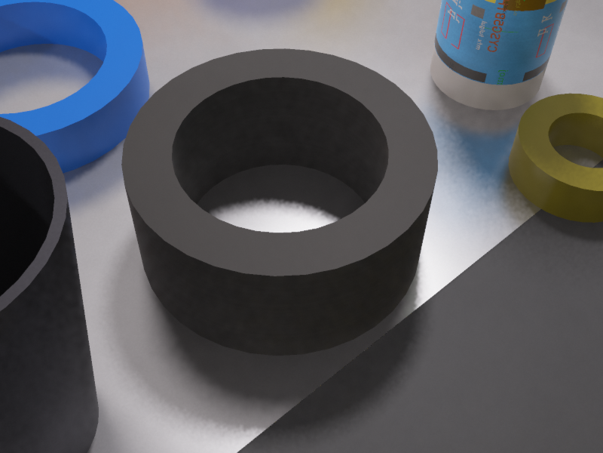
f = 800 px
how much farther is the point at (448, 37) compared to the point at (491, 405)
By about 3.1 inches.
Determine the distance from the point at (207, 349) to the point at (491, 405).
Close to 4.0 inches.
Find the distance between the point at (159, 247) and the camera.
Depth: 10.4 inches.
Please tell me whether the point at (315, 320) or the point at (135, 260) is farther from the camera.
The point at (135, 260) lies farther out.
